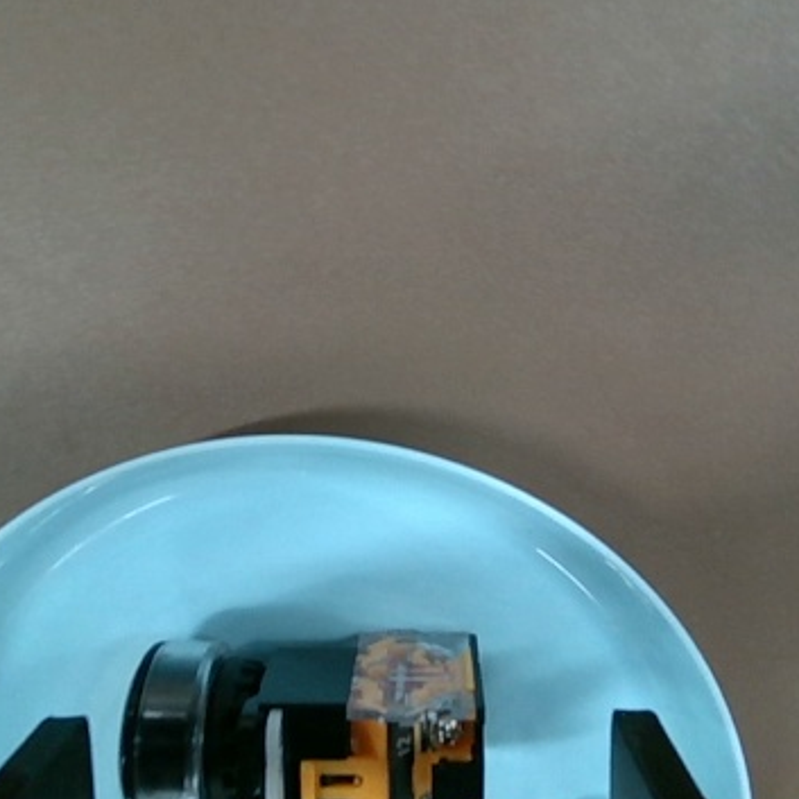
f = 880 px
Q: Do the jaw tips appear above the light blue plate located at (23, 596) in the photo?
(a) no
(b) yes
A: (a)
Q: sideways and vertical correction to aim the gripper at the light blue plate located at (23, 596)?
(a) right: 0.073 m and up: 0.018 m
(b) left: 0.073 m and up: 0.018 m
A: (b)
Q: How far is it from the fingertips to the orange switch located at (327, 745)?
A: 0.007 m
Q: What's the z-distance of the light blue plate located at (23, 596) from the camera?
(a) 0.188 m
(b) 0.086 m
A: (a)
